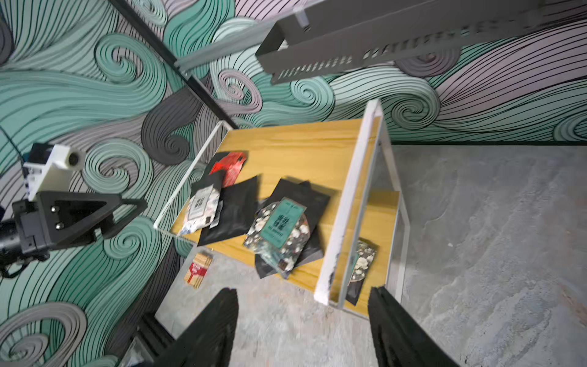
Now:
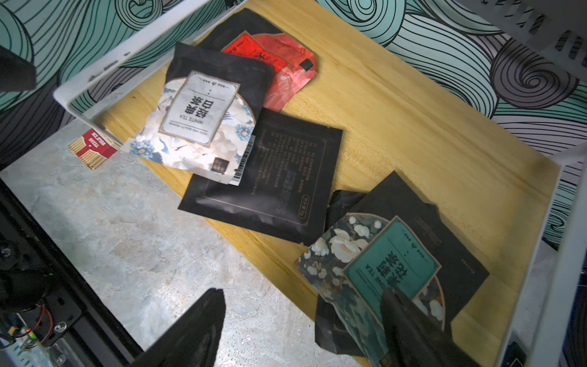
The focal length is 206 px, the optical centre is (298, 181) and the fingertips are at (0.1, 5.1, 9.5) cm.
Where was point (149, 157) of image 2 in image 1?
[186, 233]
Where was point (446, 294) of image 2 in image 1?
[308, 219]
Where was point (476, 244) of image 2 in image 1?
[330, 186]
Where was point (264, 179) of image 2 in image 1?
[226, 215]
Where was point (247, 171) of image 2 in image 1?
[221, 216]
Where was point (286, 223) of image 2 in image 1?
[237, 229]
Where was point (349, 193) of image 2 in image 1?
[263, 200]
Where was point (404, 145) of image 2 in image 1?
[290, 163]
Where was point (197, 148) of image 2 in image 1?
[200, 218]
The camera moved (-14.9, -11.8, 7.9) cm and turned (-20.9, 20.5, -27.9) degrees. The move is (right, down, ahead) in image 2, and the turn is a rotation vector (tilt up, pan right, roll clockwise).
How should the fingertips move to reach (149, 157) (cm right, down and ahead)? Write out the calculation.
Same point in image 1: (186, 233)
Lens distortion: small, but non-square pixels can throw off triangulation
Depth ~ 13.3 cm
Right of the camera ~ -9.7 cm
Down from the camera ~ -1.4 cm
From the fingertips = (right, down, depth) - fingertips = (-9.7, -1.4, 13.3) - (0.1, 5.1, 9.5) = (-9.8, -6.5, 3.8) cm
Between the fingers? no
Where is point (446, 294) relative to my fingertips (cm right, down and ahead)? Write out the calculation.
Same point in image 1: (308, 219)
Lens distortion: small
With the camera's turn undone = (308, 219) rotated by (20.9, -20.5, 27.9) degrees = (233, 127)
Disparity in x = 233 - 446 = -213 px
Pixels from centre = 233 - 298 = -65 px
Depth = (focal length * move right - pixels from centre * move ahead) / disparity = (206 * (-14.9) - (-65) * 7.9) / (-213) = (-3069.4 - (-513.5)) / (-213) = -2555.9 / (-213) = 12.0 cm
Right of the camera ~ 8.6 cm
Down from the camera ~ 6.2 cm
From the fingertips = (right, down, depth) - fingertips = (8.6, 6.2, 12.0) - (0.1, 5.1, 9.5) = (8.5, 1.1, 2.5) cm
Between the fingers? no
